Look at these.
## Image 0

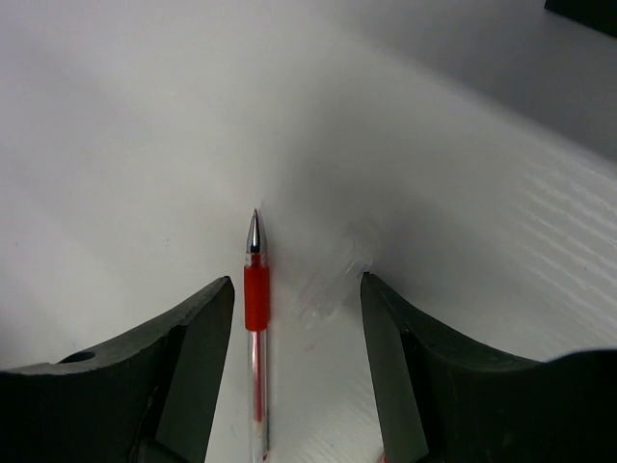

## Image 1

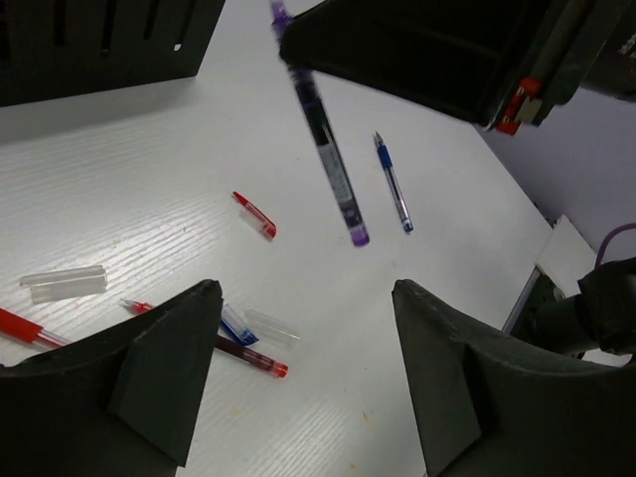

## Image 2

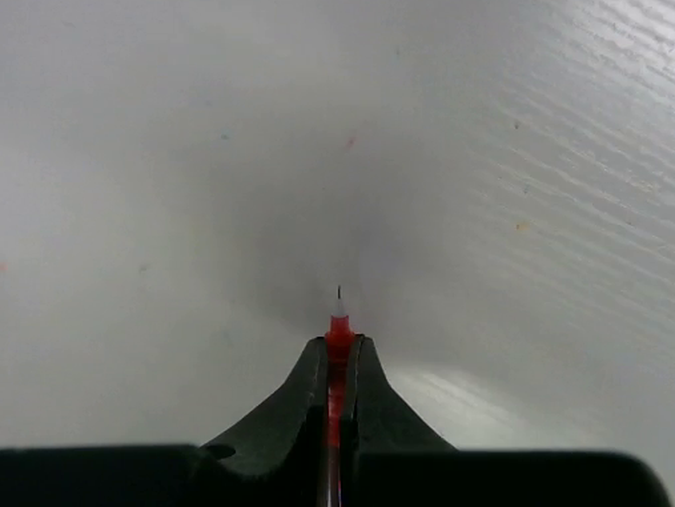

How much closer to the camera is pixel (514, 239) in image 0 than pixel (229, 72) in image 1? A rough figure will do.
27cm
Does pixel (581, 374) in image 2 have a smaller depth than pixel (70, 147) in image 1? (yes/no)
yes
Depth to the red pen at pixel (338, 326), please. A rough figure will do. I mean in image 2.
16cm
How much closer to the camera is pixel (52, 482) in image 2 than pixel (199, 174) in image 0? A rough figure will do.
14cm
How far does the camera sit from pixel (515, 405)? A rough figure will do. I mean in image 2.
16cm
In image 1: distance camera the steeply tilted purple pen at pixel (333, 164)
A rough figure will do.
17cm
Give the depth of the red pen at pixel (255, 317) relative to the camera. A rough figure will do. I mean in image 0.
17cm
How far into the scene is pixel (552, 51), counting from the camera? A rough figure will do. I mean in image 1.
12cm
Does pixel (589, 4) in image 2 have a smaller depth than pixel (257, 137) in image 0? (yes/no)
yes
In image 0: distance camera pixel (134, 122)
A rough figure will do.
19cm
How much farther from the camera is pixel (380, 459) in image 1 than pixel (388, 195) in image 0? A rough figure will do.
16cm
